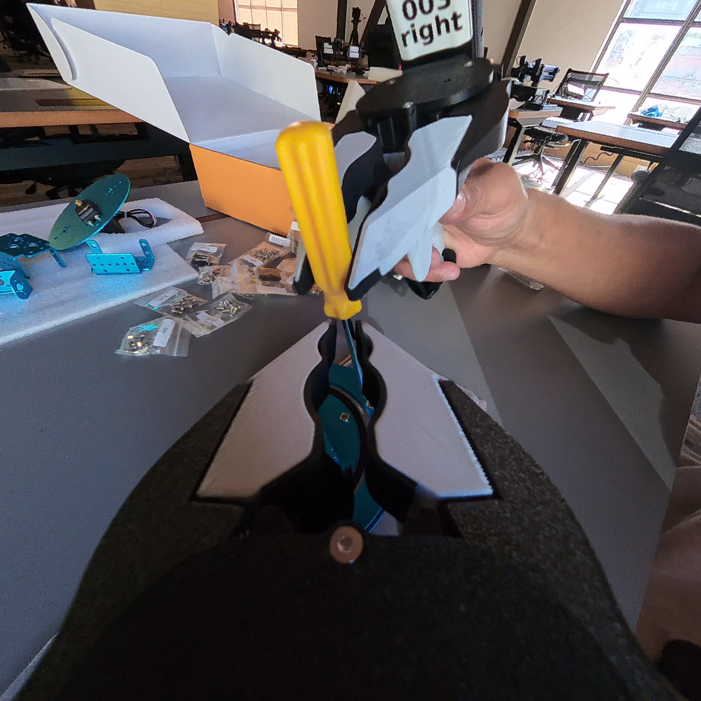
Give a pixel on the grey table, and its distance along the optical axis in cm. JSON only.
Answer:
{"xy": [110, 419], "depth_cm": 21.5}

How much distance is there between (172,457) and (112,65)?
0.612m

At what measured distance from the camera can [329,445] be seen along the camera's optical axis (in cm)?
17.5

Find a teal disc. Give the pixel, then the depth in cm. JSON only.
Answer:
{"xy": [89, 211], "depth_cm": 33.8}

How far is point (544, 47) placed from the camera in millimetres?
4186

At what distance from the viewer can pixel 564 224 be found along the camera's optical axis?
263mm

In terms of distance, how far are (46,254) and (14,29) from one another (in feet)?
22.395

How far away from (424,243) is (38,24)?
0.711 metres

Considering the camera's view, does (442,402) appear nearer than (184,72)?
Yes

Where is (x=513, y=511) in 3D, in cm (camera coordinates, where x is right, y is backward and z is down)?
(3.3, -6.0, 3.3)

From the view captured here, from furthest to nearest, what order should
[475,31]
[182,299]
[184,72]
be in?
[184,72] → [182,299] → [475,31]

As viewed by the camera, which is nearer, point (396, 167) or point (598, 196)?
point (396, 167)

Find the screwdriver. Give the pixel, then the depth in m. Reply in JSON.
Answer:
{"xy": [318, 219], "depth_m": 0.096}

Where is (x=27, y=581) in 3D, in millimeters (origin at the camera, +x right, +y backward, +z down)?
(-164, -151, 117)

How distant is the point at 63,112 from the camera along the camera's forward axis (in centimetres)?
79.0

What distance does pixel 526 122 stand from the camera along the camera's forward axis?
1.998 metres

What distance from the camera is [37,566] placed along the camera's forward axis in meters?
0.155

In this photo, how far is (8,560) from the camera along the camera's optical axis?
15.6 centimetres

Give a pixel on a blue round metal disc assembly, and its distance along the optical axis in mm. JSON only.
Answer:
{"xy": [337, 430], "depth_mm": 183}

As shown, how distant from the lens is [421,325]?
0.323 metres

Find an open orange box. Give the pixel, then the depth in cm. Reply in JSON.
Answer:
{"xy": [241, 188], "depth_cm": 41.6}

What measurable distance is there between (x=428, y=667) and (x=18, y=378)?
33.0cm
